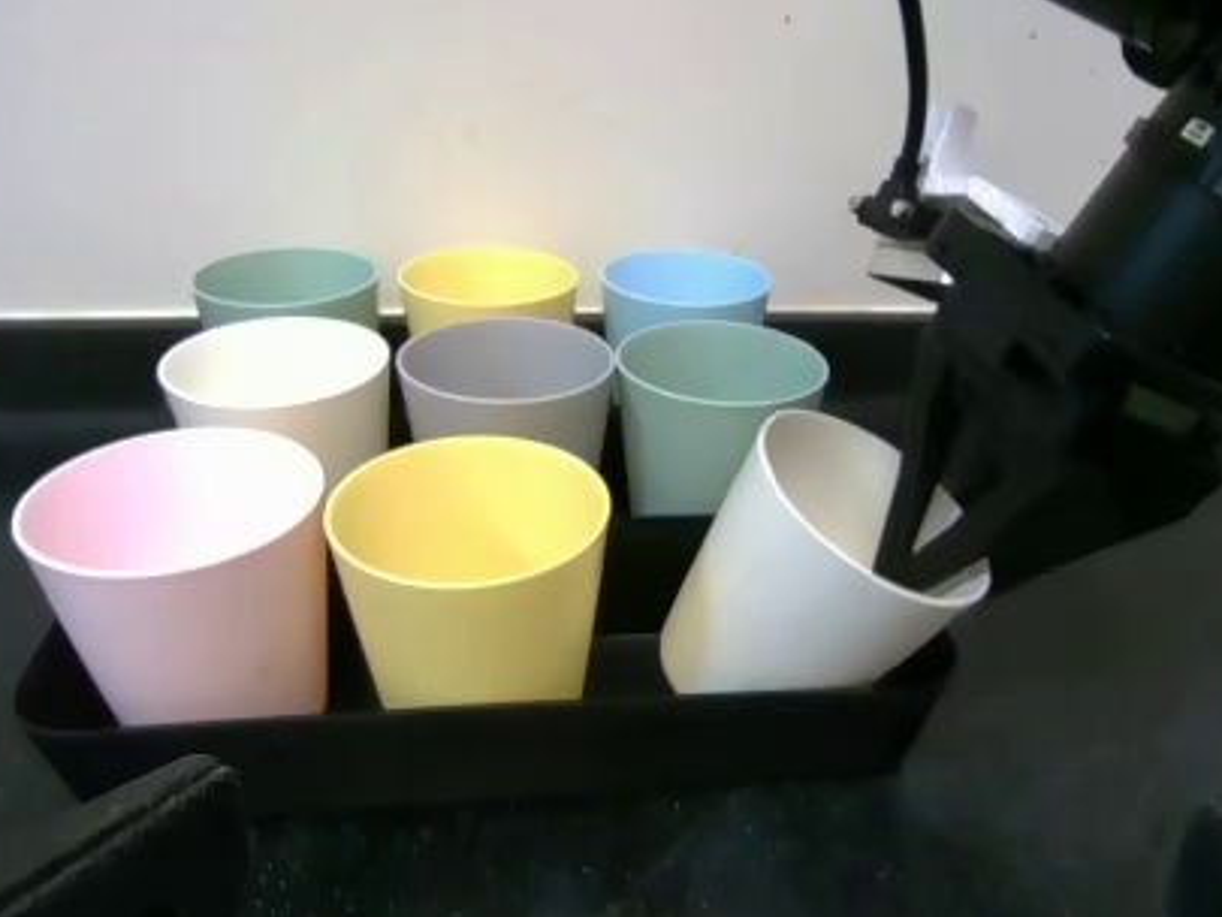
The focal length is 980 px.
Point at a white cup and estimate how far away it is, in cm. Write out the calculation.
Pixel: (789, 619)
Opposite edges: (709, 530), (928, 639)
Size in the image = √((928 − 709)² + (639 − 530)²) = 245 px
Actual size ≈ 6.6 cm
Distance = focal length × actual size / size in the image = 980 × 6.6 / 245 = 26.4 cm
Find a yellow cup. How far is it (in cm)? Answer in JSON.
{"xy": [469, 517], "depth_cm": 29.3}
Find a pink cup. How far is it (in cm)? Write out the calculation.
Pixel: (167, 529)
Opposite edges: (168, 432), (168, 722)
Size in the image = 722 − 432 = 290 px
Actual size ≈ 8.1 cm
Distance = focal length × actual size / size in the image = 980 × 8.1 / 290 = 27.4 cm
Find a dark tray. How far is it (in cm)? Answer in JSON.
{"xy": [641, 740], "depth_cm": 27.1}
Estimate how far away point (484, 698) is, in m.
0.258
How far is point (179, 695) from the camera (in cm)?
25.1
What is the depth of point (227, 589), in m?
0.239
